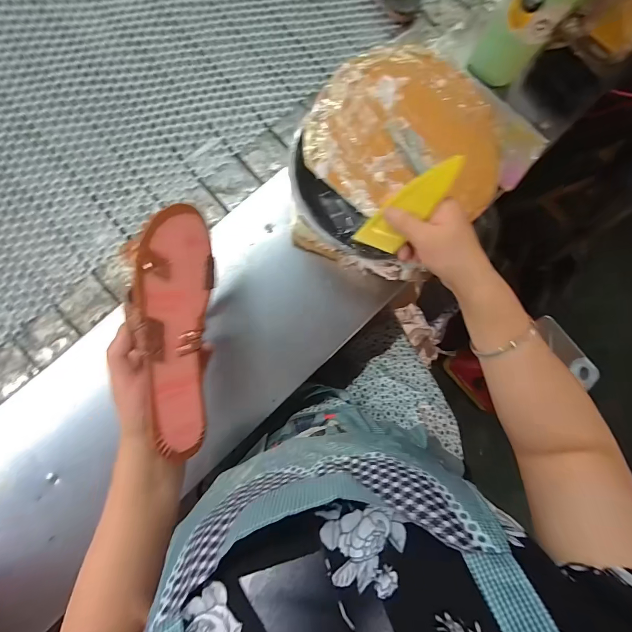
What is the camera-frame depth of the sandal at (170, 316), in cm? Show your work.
Opposite edges: (176, 204), (162, 454)
Real size across the line of sight ≈ 25.2 cm
Size in pixels = √((176 − 162)² + (454 − 204)²) = 250 px
Focal length ≈ 350 px
Distance from the camera = focal length × real size / size in pixels = 350 × 25.2 / 250 = 35.3 cm
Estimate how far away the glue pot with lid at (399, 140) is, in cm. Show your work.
Opposite edges: (394, 45), (394, 280)
Real size across the line of sight ≈ 31.2 cm
Size in pixels = 280 − 45 = 235 px
Distance from the camera = focal length × real size / size in pixels = 350 × 31.2 / 235 = 46.5 cm
